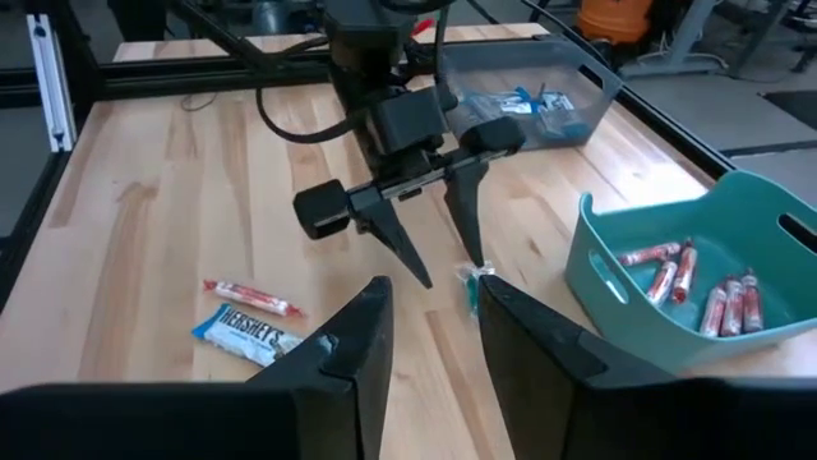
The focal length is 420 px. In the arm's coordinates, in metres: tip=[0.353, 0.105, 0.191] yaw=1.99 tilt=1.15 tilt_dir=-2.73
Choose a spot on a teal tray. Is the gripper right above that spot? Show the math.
Teal tray: at (733, 221)
Going straight down, the gripper lands: below the picture
Offset right in the picture ≈ 0.302 m
Offset up in the picture ≈ 0.219 m
Picture right, in the arm's axes = (cos(yaw), sin(yaw)) = (cos(1.99), sin(1.99)) = (-0.407, 0.913)
Picture up, in the arm's axes = (-sin(yaw), cos(yaw)) = (-0.913, -0.407)
Move = offset right × picture right + offset up × picture up = 0.302 × (-0.407, 0.913) + 0.219 × (-0.913, -0.407) = (-0.323, 0.187) m
New position = tip + move = (0.353, 0.105) + (-0.323, 0.187) = (0.030, 0.292) m
Length of the move = √((-0.323)² + 0.187²) = 0.373 m
Lined up (within 0.02 m)? 0.373 ≥ 0.02, so no
